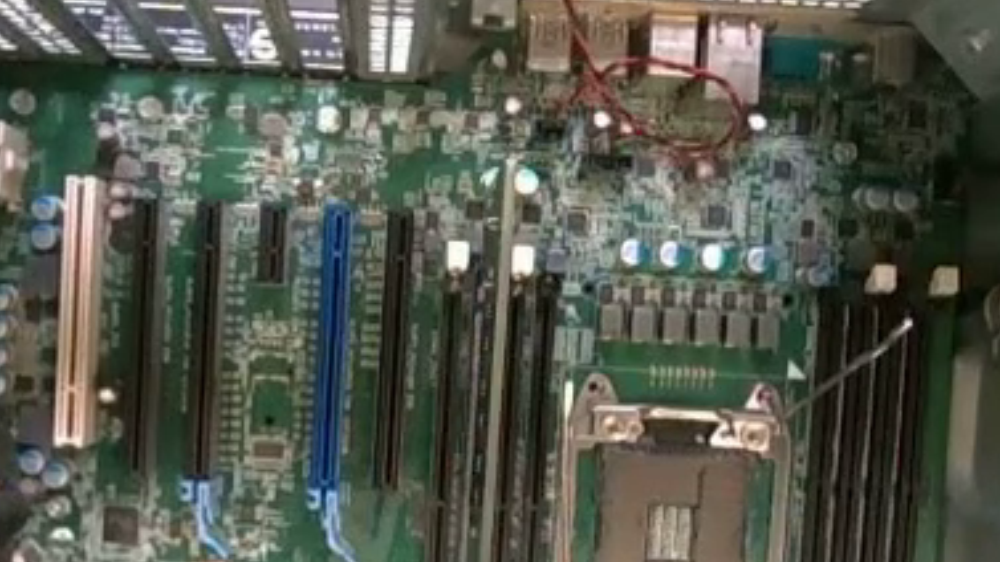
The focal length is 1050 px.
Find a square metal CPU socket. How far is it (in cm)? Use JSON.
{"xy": [675, 507], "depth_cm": 34.6}
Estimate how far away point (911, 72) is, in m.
0.320
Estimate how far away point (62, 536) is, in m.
0.343
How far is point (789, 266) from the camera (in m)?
0.343
